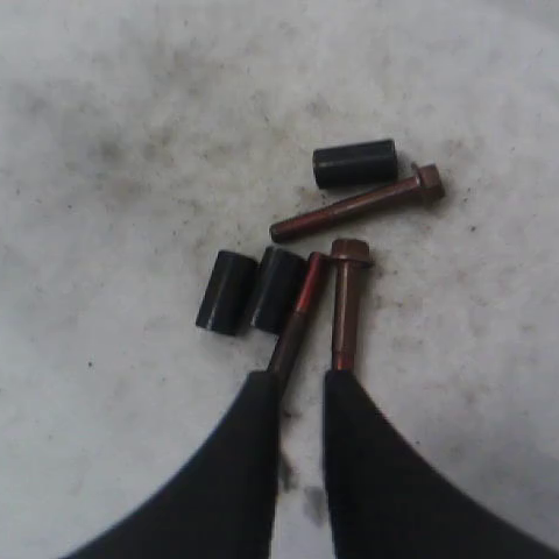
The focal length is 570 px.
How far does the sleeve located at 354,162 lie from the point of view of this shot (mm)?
232 millimeters
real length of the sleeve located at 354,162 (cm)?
3 centimeters
